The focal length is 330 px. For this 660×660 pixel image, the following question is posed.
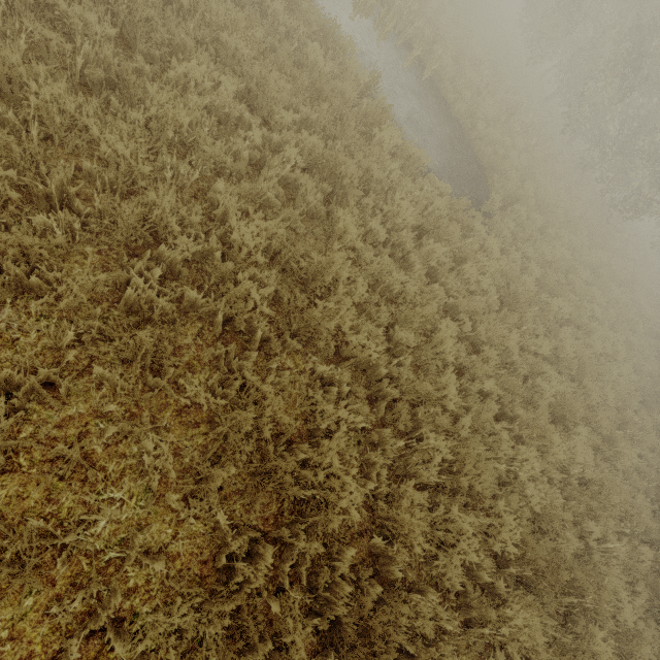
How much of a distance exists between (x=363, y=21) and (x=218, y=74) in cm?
848

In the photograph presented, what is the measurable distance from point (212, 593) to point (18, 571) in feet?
4.55

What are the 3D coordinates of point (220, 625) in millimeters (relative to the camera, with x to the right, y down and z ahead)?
(-827, 2226, 2486)

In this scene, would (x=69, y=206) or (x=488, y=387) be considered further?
(x=488, y=387)

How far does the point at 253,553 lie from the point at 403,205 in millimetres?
5594

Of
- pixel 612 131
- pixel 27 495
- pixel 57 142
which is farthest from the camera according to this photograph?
pixel 612 131

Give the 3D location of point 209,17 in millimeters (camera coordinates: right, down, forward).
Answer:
(-1854, -4831, 5094)

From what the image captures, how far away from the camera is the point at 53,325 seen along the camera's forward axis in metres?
2.54

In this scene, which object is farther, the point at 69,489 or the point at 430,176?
the point at 430,176

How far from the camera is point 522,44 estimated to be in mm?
27312

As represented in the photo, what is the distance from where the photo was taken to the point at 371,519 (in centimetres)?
391

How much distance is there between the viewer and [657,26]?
15.0 meters

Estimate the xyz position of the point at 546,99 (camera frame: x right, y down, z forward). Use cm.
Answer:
(1508, -1609, 2303)

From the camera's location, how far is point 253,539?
312cm

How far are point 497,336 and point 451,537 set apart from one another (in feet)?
12.6

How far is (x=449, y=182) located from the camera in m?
9.24

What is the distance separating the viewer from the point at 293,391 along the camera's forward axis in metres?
3.95

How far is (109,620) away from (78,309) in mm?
2444

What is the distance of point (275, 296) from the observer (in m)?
4.25

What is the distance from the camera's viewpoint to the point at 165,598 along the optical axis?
2613mm

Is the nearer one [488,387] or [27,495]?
[27,495]

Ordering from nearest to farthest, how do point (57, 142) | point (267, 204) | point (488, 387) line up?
1. point (57, 142)
2. point (267, 204)
3. point (488, 387)

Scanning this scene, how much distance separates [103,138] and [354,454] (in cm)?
425
